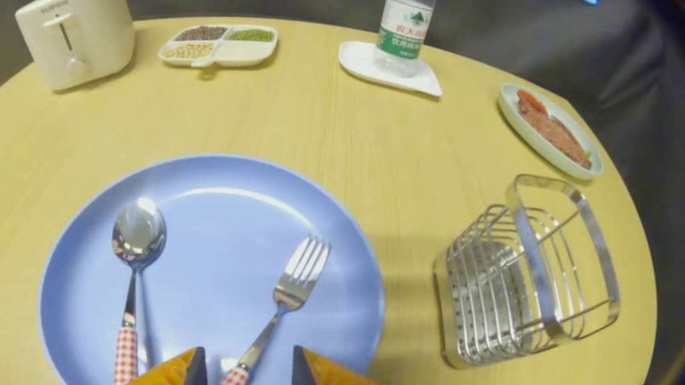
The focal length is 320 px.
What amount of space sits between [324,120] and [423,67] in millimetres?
231

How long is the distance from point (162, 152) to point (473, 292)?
11.20 inches

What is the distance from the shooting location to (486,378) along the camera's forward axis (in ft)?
0.611

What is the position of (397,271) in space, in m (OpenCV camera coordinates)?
(0.043, 0.064, 0.229)

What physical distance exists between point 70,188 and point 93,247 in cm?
9.8

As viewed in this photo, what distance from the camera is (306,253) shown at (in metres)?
0.209

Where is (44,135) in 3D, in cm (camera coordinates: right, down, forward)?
(-32.0, -8.9, 24.1)

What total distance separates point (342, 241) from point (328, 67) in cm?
29.9

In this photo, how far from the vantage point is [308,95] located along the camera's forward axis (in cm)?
35.0

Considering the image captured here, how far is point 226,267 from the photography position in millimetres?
190

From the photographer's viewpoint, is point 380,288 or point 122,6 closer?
point 380,288

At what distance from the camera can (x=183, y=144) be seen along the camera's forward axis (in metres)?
0.267

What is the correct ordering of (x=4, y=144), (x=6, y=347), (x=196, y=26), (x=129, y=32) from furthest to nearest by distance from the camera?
(x=196, y=26) → (x=129, y=32) → (x=4, y=144) → (x=6, y=347)

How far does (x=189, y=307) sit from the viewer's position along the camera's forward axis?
16.7 centimetres

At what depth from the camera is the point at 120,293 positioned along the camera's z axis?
0.511 ft

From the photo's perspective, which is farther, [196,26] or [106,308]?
[196,26]

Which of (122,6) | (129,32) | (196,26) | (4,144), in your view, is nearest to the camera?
(4,144)

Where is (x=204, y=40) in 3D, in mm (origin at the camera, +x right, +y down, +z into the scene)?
(-176, -255, 382)

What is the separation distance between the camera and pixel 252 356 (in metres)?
0.152

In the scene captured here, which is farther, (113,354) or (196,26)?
(196,26)

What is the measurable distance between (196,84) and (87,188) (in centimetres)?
19.4

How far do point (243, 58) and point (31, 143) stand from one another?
0.284 m

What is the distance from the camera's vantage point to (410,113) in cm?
36.4
